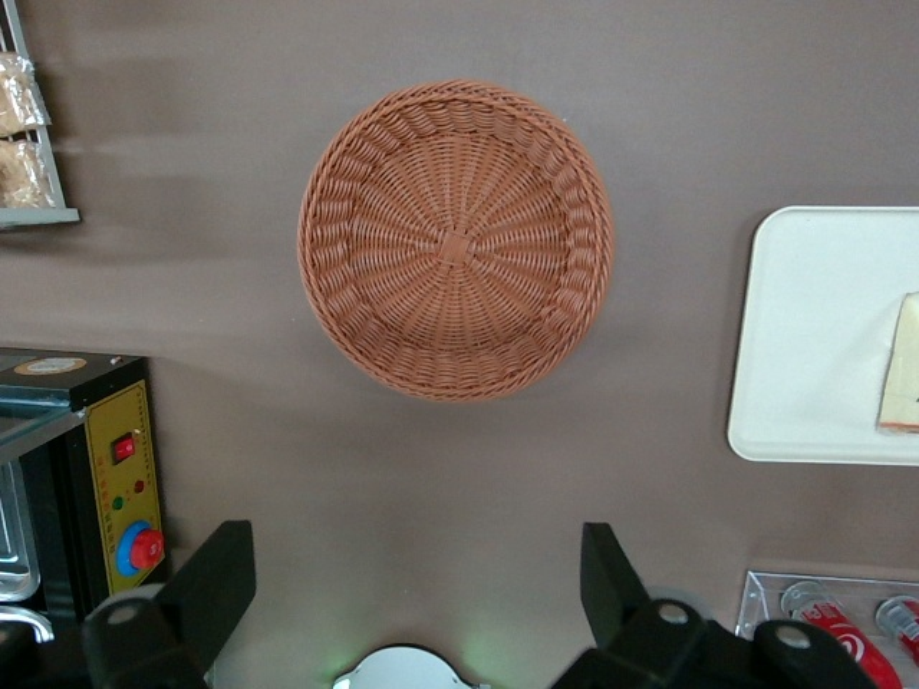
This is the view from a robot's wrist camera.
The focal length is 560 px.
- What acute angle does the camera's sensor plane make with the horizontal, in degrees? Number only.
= 15
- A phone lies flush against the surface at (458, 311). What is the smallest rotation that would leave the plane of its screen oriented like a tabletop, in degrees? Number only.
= 1
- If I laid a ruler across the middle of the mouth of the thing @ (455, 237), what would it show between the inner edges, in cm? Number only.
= 27.5
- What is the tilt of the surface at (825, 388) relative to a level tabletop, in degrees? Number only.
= 0
